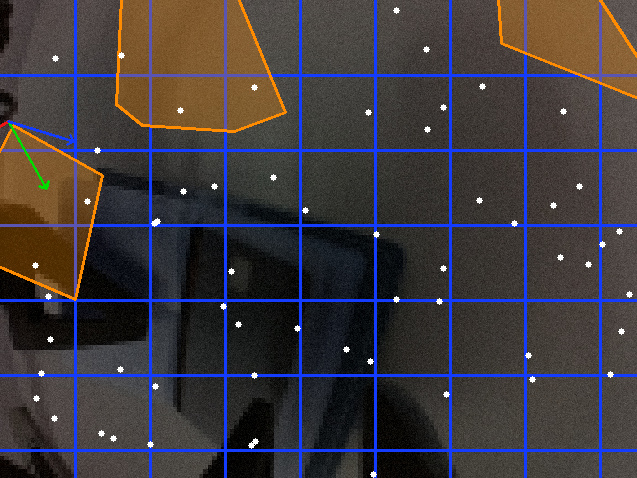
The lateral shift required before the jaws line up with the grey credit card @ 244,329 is 0.8 inches to the left.
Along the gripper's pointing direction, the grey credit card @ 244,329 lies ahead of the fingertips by 0.9 inches.
